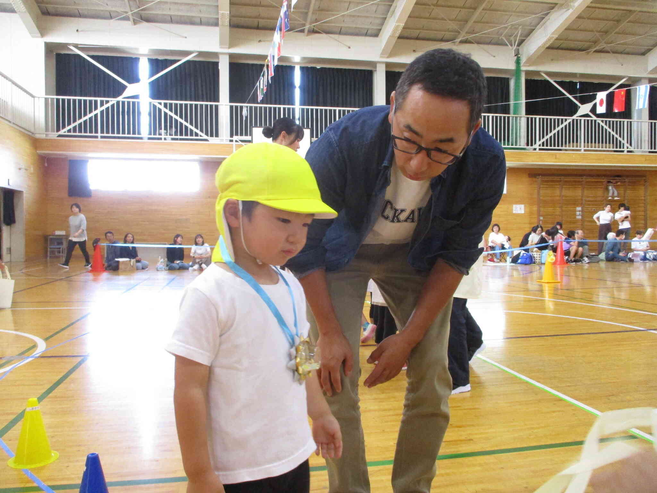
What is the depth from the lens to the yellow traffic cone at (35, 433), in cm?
182.1
